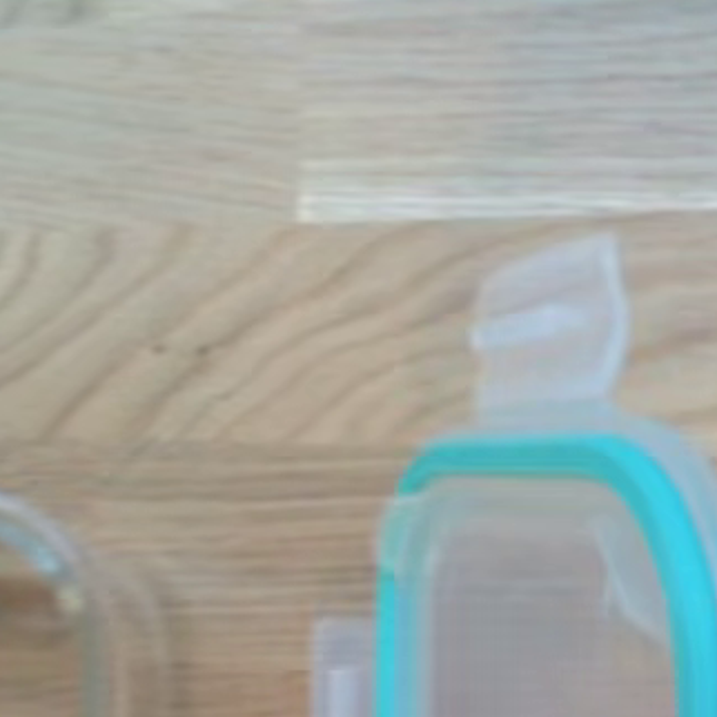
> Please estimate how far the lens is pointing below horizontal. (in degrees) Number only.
68
